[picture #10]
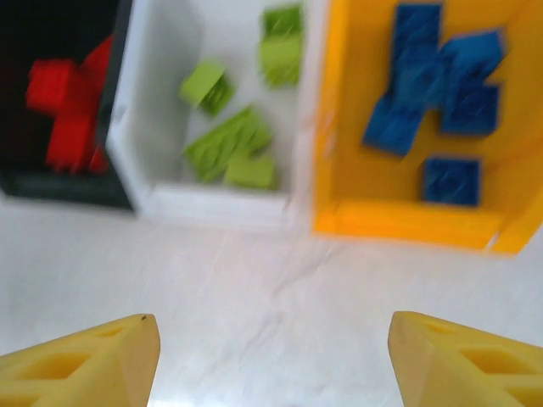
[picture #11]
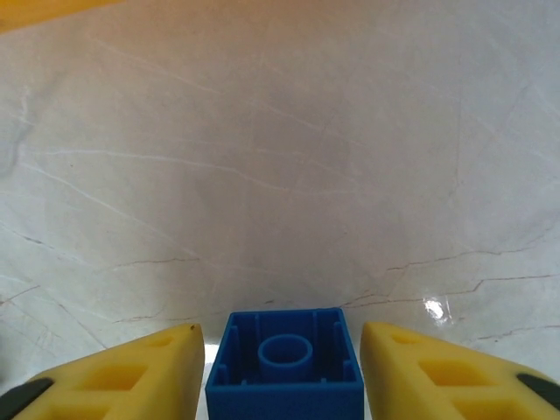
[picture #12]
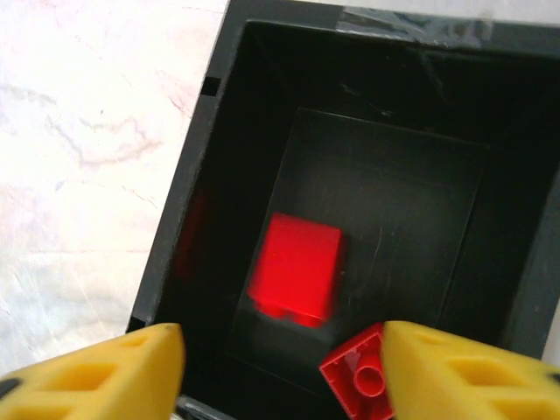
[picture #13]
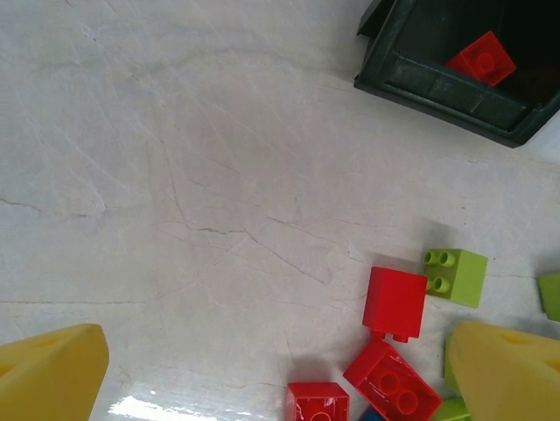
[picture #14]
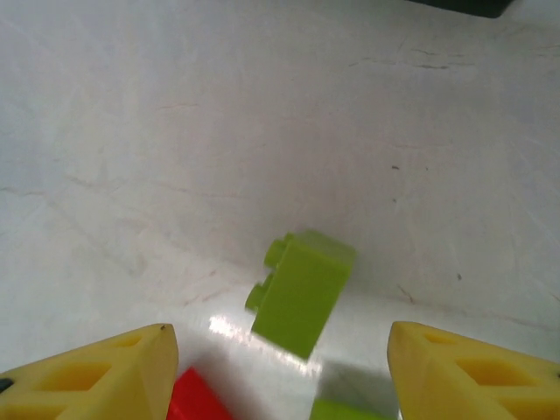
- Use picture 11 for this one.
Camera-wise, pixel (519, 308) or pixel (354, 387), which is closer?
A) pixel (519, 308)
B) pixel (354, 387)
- B) pixel (354, 387)
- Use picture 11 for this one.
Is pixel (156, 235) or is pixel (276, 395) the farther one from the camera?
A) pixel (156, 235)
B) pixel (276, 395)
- A) pixel (156, 235)
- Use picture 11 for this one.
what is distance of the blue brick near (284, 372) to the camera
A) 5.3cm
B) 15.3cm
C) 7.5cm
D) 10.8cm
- C) 7.5cm
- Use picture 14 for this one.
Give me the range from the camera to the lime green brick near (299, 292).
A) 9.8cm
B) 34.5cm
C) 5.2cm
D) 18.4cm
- A) 9.8cm
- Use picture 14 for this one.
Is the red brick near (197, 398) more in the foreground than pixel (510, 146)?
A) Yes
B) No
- B) No
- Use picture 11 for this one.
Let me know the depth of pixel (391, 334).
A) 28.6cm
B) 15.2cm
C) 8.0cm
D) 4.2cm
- C) 8.0cm
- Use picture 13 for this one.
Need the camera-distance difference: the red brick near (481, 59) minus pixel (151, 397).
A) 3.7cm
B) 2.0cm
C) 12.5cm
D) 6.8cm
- A) 3.7cm
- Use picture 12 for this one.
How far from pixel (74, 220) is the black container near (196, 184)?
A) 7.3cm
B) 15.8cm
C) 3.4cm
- B) 15.8cm
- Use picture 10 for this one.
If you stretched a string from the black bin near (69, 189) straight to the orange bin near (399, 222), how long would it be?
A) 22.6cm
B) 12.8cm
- A) 22.6cm
